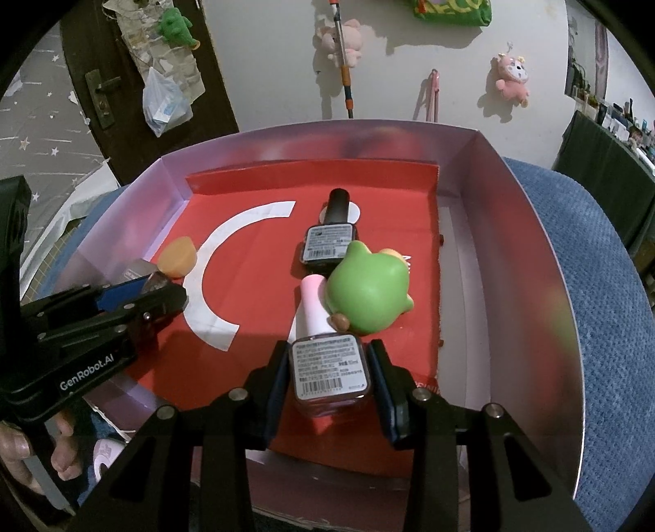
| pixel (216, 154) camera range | 20.2 centimeters |
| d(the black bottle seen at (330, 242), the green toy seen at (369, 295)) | 5.1 centimeters |
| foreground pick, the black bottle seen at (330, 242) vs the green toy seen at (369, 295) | The green toy |
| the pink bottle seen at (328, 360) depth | 10.2 centimeters |
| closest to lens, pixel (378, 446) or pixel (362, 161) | Pixel (378, 446) |
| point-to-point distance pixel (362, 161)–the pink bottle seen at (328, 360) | 15.7 centimeters |
